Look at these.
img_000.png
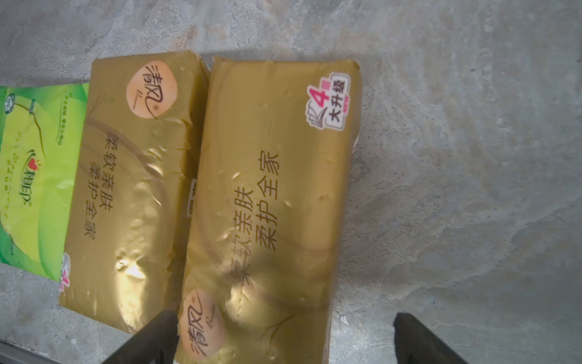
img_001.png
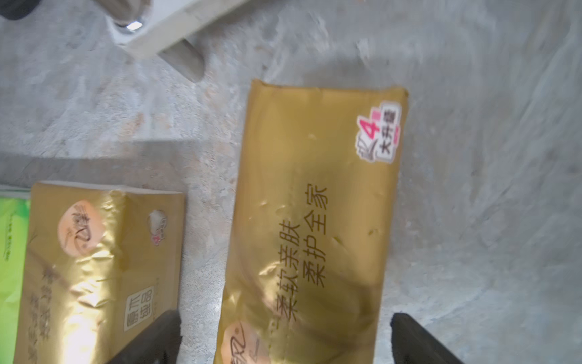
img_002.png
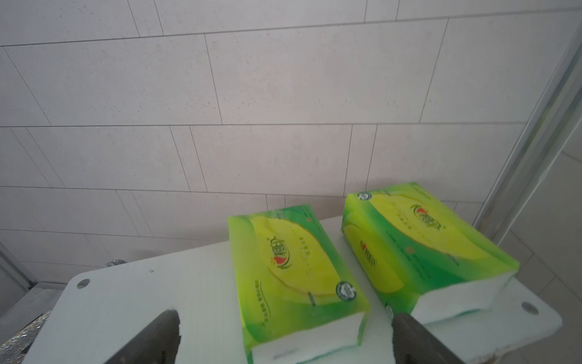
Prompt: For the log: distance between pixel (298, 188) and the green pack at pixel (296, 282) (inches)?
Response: 10.2

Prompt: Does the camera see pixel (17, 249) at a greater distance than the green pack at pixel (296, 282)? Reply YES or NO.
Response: YES.

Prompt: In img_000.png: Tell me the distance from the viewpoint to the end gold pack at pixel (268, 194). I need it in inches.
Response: 4.2

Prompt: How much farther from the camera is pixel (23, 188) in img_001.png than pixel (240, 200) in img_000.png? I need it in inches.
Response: 6.0

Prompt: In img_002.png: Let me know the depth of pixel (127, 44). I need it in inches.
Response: 13.0

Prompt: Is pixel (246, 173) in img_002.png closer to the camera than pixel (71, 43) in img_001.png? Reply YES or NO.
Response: NO.

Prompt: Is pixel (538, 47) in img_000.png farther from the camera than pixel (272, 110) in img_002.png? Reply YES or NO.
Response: NO.

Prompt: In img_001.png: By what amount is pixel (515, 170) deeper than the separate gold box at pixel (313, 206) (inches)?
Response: 1.9

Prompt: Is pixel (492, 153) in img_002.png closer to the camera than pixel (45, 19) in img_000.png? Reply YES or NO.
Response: NO.

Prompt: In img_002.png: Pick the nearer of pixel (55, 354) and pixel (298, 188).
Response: pixel (55, 354)

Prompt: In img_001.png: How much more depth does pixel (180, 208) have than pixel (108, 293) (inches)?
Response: 2.4

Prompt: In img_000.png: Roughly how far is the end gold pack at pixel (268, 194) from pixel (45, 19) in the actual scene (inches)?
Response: 15.3

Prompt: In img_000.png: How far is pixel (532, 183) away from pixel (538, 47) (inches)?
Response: 3.2

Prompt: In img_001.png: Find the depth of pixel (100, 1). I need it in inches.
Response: 5.1

